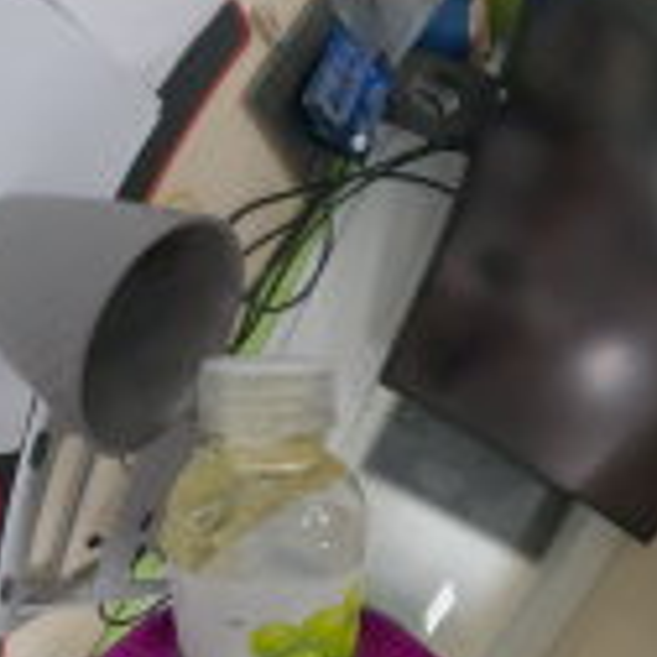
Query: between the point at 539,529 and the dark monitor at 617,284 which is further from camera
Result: the point at 539,529
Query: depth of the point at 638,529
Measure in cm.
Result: 31.2 centimetres
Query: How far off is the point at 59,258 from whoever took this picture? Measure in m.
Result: 0.109 metres
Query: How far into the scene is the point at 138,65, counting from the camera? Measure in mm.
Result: 186 millimetres
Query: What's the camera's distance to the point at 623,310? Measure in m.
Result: 0.320 metres
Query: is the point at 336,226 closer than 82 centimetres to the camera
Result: yes
